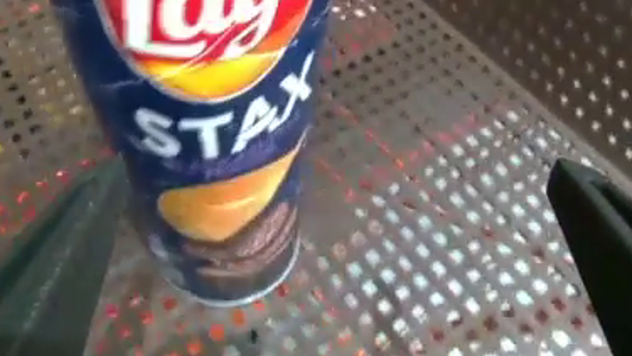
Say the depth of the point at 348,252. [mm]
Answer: about 264mm
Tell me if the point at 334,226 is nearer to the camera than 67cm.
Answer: yes
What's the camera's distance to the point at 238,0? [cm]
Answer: about 10.4cm
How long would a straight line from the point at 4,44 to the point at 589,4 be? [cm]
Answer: about 31.2cm
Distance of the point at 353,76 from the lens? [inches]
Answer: about 12.5in
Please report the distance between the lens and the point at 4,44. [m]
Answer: about 0.305m
